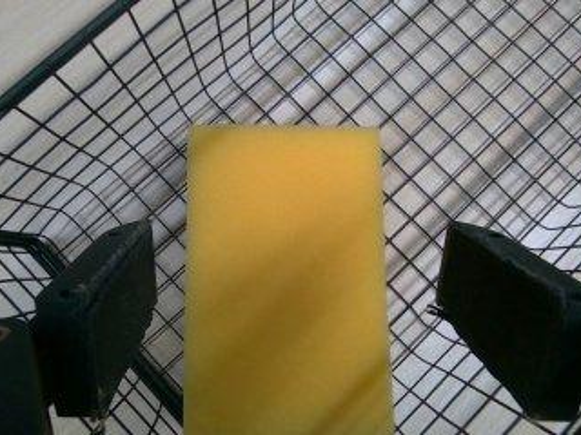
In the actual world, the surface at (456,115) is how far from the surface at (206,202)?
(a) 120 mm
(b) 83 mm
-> a
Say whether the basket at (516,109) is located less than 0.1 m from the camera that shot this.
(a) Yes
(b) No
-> b
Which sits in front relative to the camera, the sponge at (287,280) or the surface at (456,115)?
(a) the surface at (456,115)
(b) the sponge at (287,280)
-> b
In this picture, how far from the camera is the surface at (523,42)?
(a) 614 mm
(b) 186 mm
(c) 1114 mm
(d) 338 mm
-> b
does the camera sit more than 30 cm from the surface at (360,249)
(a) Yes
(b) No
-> b
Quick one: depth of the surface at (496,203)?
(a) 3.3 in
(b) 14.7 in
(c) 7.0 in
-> c
